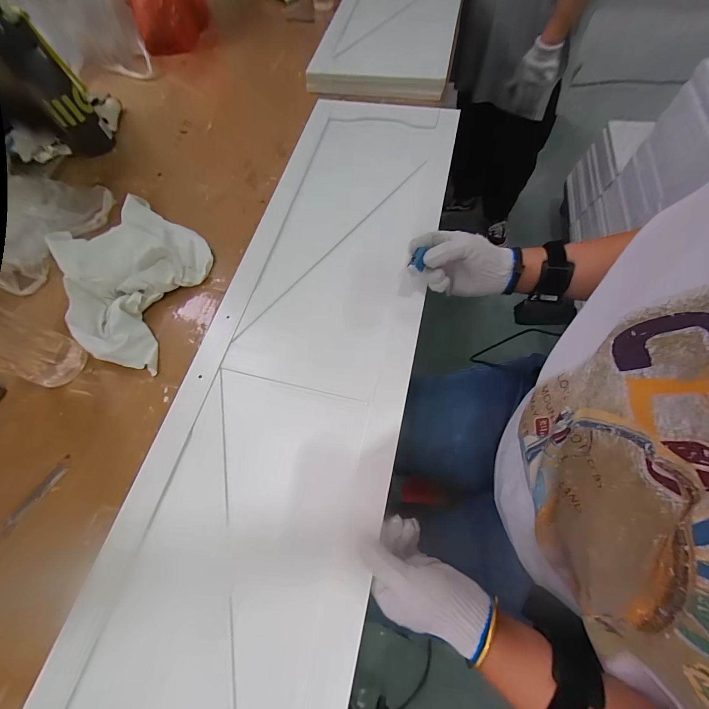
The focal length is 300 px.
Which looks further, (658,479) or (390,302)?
(390,302)

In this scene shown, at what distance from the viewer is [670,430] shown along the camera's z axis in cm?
18.7

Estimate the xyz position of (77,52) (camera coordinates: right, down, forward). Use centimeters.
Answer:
(-70.5, -77.0, 77.4)

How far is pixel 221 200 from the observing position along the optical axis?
0.583 m

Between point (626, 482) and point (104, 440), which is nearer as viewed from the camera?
point (626, 482)

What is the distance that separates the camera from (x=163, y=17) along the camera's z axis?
2.435ft

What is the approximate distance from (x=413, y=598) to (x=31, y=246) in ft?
2.541

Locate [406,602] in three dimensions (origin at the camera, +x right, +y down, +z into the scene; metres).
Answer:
(0.048, 0.233, 0.286)

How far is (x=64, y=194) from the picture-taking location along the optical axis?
1.867ft

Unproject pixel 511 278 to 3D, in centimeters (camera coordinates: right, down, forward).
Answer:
(21.0, -10.2, 40.7)

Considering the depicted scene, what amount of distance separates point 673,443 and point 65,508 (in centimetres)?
59.2

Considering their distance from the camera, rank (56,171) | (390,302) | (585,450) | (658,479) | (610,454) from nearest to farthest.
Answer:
(658,479) → (610,454) → (585,450) → (390,302) → (56,171)

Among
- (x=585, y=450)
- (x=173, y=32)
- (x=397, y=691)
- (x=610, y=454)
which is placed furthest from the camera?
(x=397, y=691)

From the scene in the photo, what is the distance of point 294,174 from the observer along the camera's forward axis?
64.4 cm

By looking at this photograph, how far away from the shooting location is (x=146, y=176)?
0.638m

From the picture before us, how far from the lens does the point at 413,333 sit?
432 millimetres

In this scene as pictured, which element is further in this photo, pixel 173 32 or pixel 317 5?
pixel 317 5

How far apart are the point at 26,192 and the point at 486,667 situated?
94.3cm

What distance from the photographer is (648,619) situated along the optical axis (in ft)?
0.604

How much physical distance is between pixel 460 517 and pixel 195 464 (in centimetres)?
36.2

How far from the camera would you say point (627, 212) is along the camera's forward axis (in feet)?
4.073

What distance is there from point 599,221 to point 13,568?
193.5 centimetres

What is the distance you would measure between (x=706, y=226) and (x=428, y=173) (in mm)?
478
